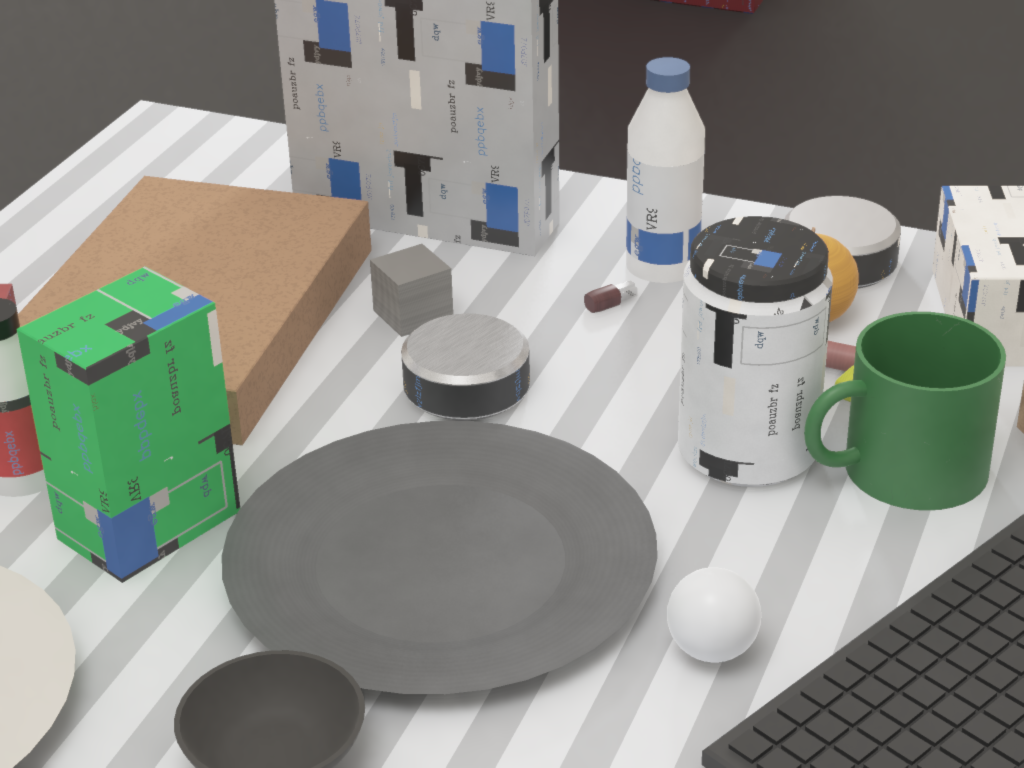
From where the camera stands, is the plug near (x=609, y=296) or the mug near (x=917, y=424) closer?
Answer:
mug
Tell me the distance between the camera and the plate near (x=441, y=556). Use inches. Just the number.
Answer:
45.0
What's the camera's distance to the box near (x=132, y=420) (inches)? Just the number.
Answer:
42.9
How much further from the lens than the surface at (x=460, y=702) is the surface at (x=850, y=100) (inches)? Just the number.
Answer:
80.9
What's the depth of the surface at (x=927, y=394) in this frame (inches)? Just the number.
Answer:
44.5
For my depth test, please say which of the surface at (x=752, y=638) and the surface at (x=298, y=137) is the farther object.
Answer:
surface at (x=298, y=137)
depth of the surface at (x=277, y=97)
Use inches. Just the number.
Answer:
124.1
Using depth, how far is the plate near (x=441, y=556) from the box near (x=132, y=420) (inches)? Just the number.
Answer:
7.8
